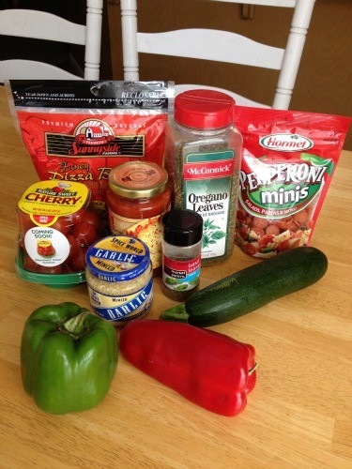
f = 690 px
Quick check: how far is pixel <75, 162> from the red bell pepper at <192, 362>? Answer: My estimate is 0.276 meters.
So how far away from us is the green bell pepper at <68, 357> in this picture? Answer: That's 0.619 meters.
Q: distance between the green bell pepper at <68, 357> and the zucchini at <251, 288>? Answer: 0.204 meters or so.
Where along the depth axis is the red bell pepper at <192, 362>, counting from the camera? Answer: Estimated at 0.653 meters.
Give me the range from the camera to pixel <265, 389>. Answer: Roughly 0.655 meters.
